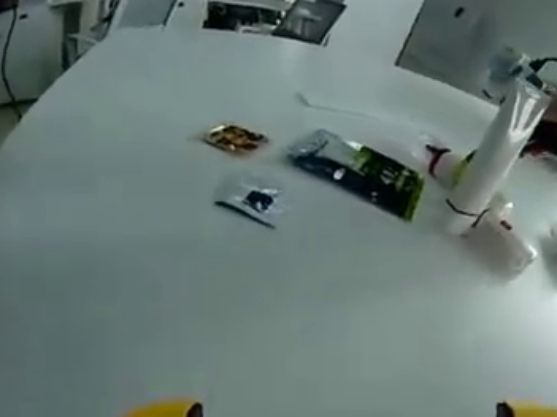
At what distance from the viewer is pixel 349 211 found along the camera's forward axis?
325 mm

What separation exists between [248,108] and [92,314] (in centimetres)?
36.1

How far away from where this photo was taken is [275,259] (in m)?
0.26

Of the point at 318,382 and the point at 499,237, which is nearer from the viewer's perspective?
the point at 318,382

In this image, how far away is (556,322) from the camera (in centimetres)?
25.1

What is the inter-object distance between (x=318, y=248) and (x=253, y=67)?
19.84 inches

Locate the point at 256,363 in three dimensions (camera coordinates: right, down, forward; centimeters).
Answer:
(-1.6, 9.1, 18.5)

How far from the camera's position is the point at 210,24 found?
7.672 ft

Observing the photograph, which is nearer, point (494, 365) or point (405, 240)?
point (494, 365)

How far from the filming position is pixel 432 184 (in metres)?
0.41

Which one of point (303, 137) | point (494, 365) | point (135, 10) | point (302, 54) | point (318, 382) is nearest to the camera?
point (318, 382)

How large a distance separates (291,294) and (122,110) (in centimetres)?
34.7

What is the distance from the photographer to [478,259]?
1.013 ft

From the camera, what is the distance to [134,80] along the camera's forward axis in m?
0.50

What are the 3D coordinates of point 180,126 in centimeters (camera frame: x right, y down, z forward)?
(-12.5, -10.3, 39.6)

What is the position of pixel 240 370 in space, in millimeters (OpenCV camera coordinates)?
(-26, 93, 181)

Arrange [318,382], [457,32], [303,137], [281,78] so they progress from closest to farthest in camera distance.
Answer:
[318,382]
[303,137]
[281,78]
[457,32]

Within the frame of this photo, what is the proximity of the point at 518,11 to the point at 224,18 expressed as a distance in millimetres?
2534

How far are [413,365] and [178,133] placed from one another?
341 millimetres

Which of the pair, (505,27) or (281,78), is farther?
(505,27)

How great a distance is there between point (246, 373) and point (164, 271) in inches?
3.68

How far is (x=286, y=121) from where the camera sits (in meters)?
0.46

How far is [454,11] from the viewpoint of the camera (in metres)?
2.73
